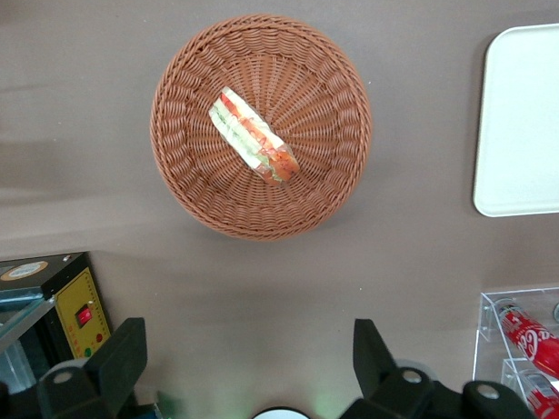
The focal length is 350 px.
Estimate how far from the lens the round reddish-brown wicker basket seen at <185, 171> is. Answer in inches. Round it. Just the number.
20
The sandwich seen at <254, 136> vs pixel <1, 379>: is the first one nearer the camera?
Yes.
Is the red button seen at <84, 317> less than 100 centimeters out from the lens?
Yes.
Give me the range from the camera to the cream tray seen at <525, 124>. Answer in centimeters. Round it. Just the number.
51
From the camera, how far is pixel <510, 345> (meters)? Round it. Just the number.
0.54
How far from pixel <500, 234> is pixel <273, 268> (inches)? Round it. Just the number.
14
